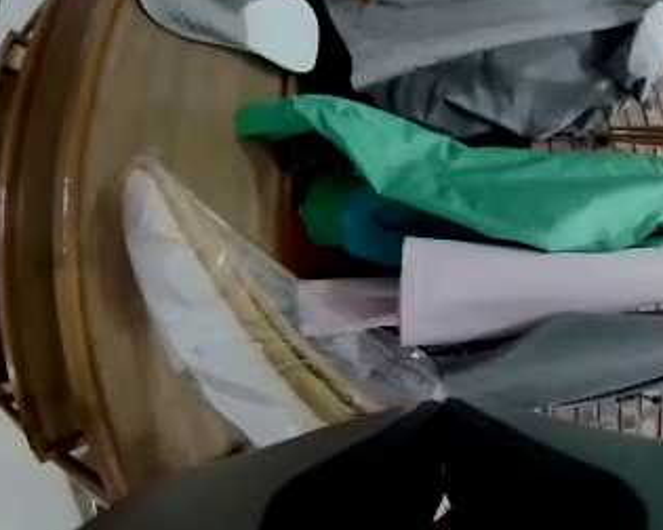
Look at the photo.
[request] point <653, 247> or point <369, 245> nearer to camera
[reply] point <653, 247>
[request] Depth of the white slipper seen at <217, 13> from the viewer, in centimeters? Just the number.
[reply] 29
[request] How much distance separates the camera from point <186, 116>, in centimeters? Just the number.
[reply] 30
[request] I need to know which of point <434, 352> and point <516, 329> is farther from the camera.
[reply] point <434, 352>
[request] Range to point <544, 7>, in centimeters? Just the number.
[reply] 35
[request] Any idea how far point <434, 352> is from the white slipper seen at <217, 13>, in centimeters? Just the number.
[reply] 44
